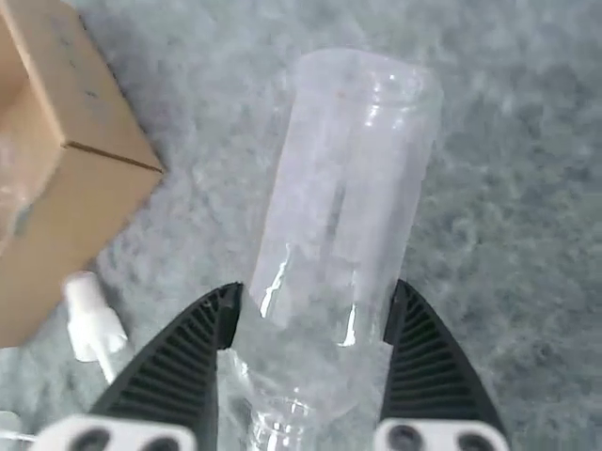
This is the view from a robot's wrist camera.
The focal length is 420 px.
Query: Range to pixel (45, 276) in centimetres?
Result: 22.3
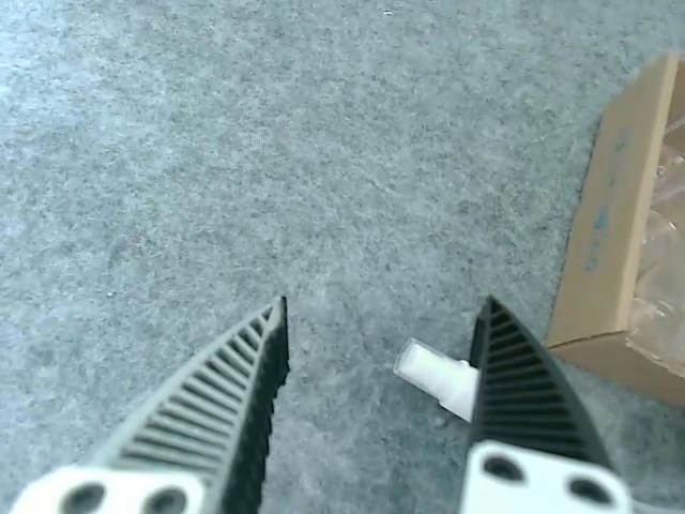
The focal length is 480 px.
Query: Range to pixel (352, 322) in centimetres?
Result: 21.4
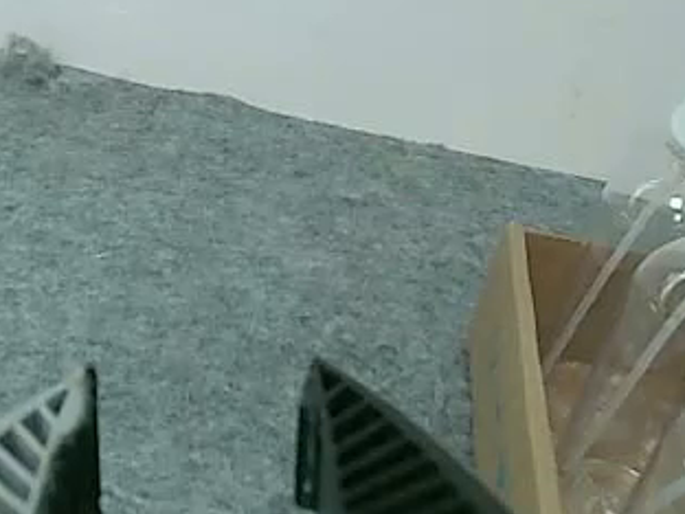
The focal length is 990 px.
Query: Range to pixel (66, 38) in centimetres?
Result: 57.0
